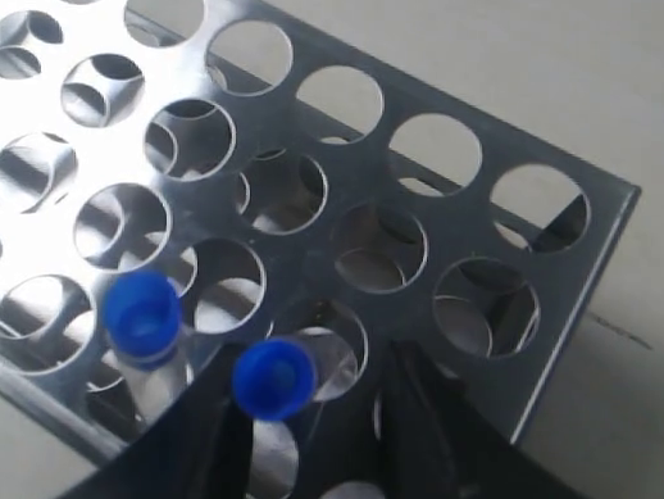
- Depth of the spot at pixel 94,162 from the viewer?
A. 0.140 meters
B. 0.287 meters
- A
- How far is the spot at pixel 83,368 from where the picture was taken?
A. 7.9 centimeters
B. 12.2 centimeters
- B
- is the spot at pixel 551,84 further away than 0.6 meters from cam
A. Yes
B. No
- B
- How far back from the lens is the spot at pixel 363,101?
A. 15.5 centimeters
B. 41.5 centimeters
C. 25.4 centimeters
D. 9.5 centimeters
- C
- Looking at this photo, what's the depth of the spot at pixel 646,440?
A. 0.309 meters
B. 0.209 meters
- B
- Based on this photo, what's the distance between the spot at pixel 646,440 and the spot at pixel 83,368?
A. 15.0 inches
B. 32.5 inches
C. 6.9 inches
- C
